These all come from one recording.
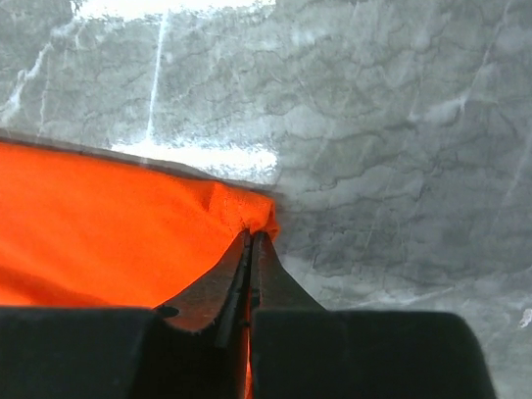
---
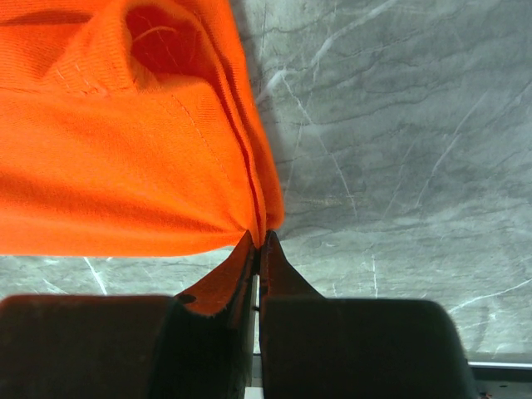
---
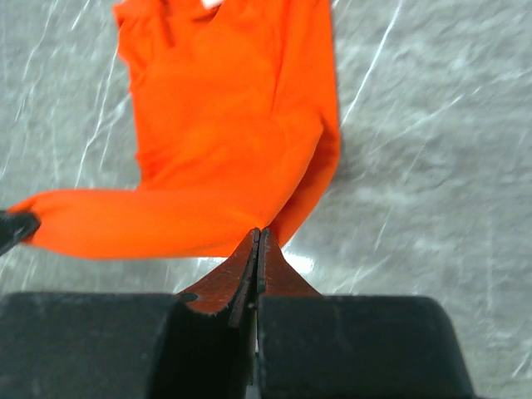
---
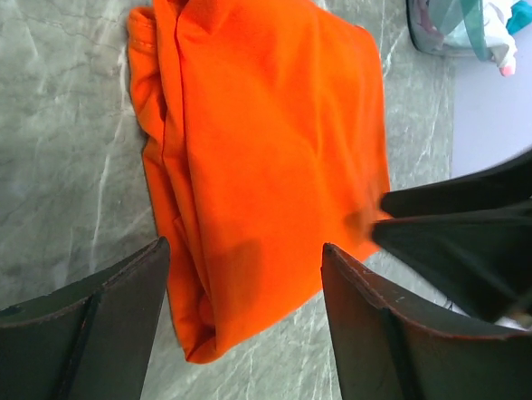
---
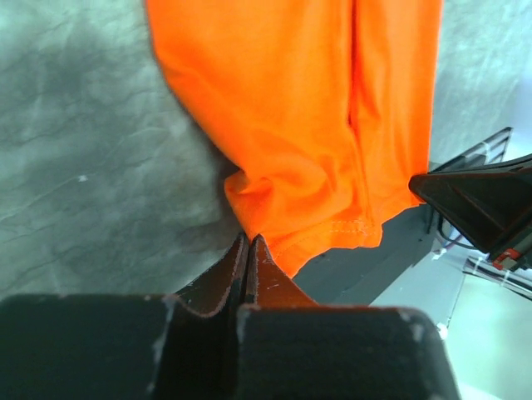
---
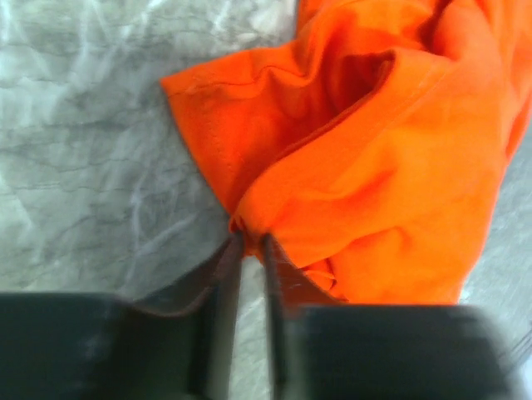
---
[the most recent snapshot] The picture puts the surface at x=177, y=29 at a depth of 12.1 centimeters.
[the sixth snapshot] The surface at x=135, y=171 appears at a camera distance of 12.6 centimeters.
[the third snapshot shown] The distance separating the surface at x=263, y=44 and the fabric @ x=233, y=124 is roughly 8.6 centimeters.
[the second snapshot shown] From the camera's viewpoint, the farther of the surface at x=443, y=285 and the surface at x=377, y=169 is the surface at x=443, y=285.
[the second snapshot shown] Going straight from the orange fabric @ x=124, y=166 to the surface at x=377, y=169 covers 9.1 centimeters.
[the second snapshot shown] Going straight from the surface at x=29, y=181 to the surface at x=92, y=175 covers 2.9 centimeters.
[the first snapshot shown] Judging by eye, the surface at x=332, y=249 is 14.7 centimeters from the camera.
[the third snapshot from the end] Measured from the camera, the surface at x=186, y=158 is 16.2 centimeters away.
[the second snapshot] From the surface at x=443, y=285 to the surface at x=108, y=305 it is 18.0 centimeters.
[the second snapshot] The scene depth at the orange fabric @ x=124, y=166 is 11.9 centimeters.
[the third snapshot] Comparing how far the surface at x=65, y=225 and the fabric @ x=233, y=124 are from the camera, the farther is the fabric @ x=233, y=124.
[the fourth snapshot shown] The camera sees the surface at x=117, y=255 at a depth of 16.3 centimeters.
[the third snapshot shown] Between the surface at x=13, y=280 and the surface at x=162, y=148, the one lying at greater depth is the surface at x=13, y=280.
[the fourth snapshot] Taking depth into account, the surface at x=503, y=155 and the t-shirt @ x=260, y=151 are 68.0 centimeters apart.
